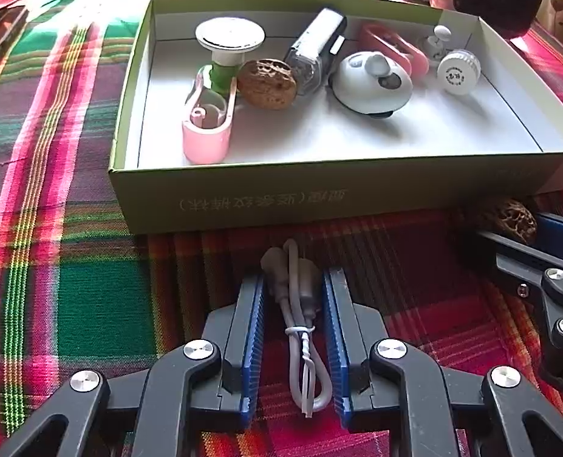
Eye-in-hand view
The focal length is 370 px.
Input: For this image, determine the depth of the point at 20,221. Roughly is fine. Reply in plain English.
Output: About 13 cm from the camera.
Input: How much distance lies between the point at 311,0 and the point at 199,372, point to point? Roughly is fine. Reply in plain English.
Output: Best guess: 22 cm.
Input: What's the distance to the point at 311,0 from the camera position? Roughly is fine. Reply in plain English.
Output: The camera is 20 cm from the point at 311,0.
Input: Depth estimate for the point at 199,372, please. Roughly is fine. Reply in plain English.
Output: Maybe 8 cm.
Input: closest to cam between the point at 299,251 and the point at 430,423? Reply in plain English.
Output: The point at 430,423, by the look of it.
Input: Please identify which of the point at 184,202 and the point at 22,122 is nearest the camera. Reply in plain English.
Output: The point at 184,202 is closer.
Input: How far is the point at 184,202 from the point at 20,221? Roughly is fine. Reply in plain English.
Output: Straight line: 8 cm.
